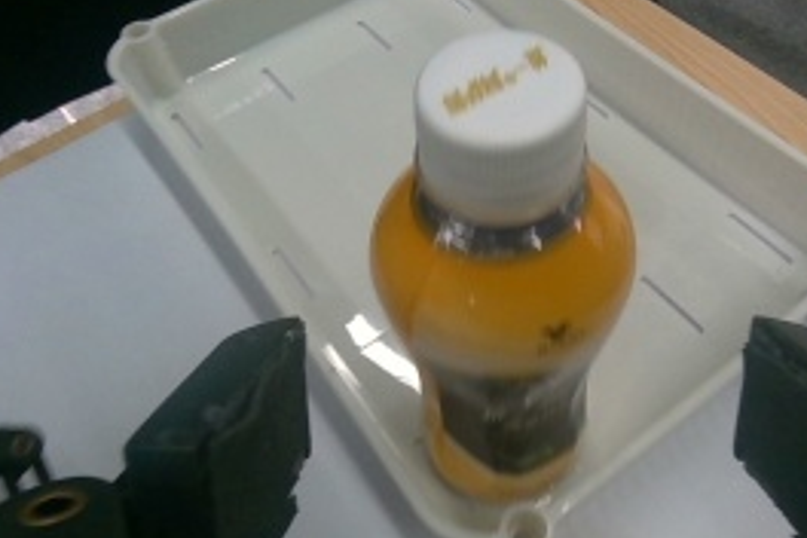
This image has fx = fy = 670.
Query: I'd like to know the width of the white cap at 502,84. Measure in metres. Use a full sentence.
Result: In reality, the white cap at 502,84 is 0.030 metres wide.
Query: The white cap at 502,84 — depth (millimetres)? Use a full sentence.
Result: The white cap at 502,84 is at a depth of 117 millimetres.
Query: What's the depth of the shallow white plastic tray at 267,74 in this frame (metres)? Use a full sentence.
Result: The range from the camera to the shallow white plastic tray at 267,74 is 0.369 metres.
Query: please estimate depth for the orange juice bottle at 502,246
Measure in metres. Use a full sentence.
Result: The z-distance from the camera to the orange juice bottle at 502,246 is 0.131 metres.
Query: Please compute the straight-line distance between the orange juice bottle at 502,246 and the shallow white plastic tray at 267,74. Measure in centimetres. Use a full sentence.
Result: As the crow flies, the orange juice bottle at 502,246 to the shallow white plastic tray at 267,74 is 29.3 centimetres.
